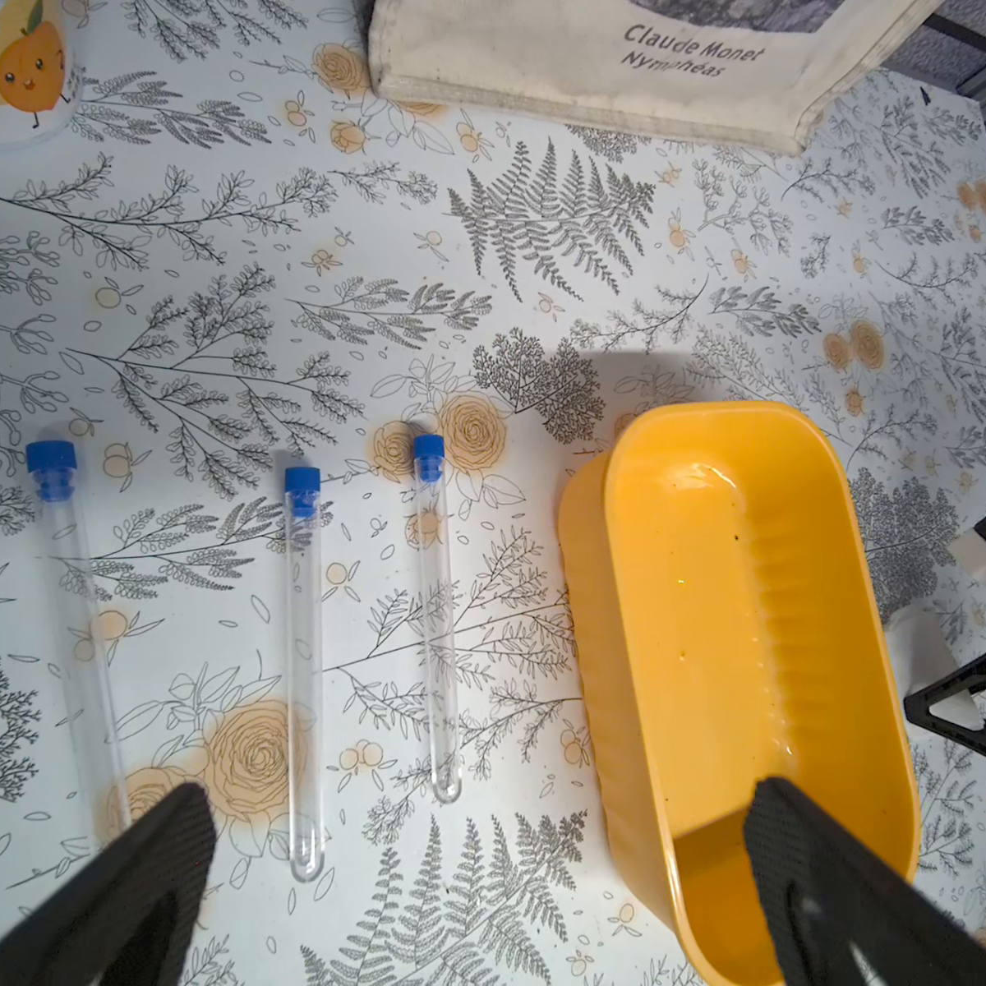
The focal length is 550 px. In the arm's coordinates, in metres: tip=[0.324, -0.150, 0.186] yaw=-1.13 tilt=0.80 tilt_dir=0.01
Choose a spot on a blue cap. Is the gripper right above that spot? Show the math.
Blue cap: at (430, 443)
Spot straight below the gripper: (325, 701)
Gap right in the image ≈ 0.041 m
Gap up in the image ≈ 0.111 m
Image right, in the arm's axes = (cos(yaw), sin(yaw)) = (cos(-1.13), sin(-1.13)) = (0.427, -0.904)
Image up, in the arm's axes = (-sin(yaw), cos(yaw)) = (0.904, 0.427)
Move = gap right * image right + gap up * image up = 0.041 * (0.427, -0.904) + 0.111 * (0.904, 0.427) = (0.118, 0.010) m
New position = tip + move = (0.324, -0.150) + (0.118, 0.010) = (0.442, -0.140) m
Distance to move = sqrt(0.118^2 + 0.010^2) = 0.118 m
Lined up (within 0.02 m)? 0.118 >= 0.02, so no
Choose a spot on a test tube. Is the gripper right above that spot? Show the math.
Test tube: at (435, 587)
Spot straight below the gripper: (325, 701)
Gap right in the image ≈ 0.050 m
Gap up in the image ≈ 0.047 m
Image right, in the arm's axes = (cos(yaw), sin(yaw)) = (cos(-1.13), sin(-1.13)) = (0.427, -0.904)
Image up, in the arm's axes = (-sin(yaw), cos(yaw)) = (0.904, 0.427)
Move = gap right * image right + gap up * image up = 0.050 * (0.427, -0.904) + 0.047 * (0.904, 0.427) = (0.064, -0.025) m
New position = tip + move = (0.324, -0.150) + (0.064, -0.025) = (0.388, -0.175) m
Distance to move = sqrt(0.064^2 + (-0.025)^2) = 0.069 m
Lined up (within 0.02 m)? 0.069 >= 0.02, so no
